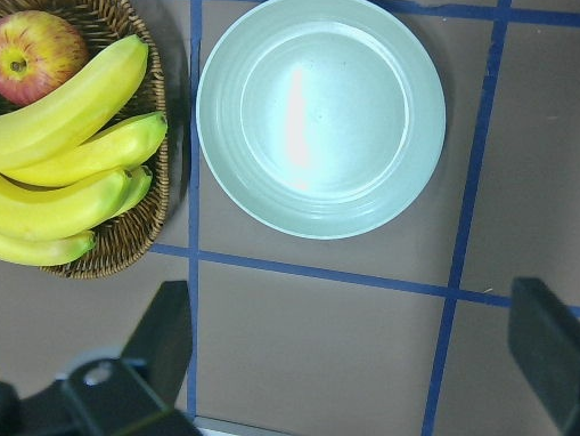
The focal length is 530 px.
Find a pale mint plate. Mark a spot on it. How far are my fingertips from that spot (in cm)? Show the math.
Where the fingertips would meet: pixel (348, 290), depth ~ 15.9 cm
Pale mint plate: pixel (320, 116), depth ~ 43.2 cm
Forward = object depth - fingertip depth = 43.2 - 15.9 = 27.3 cm
Right of the fingertips ~ -0.3 cm
Down from the fingertips ~ -7.4 cm
Distance = sqrt(forward**2 + right**2 + down**2) = sqrt(27.3**2 + (-0.3)**2 + (-7.4)**2) = 28.3 cm
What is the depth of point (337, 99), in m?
0.426
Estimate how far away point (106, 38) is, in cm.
44.3
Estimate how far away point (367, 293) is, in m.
0.480
